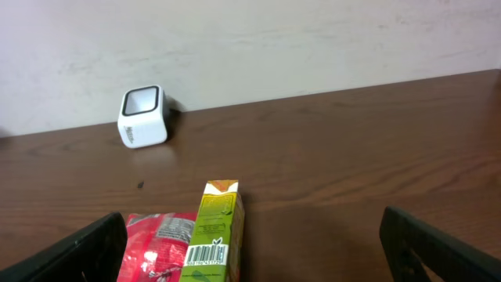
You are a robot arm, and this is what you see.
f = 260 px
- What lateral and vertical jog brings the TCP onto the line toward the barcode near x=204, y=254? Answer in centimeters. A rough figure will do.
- 4 cm to the left, 11 cm down.
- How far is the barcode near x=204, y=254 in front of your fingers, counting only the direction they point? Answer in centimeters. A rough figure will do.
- 8 cm.
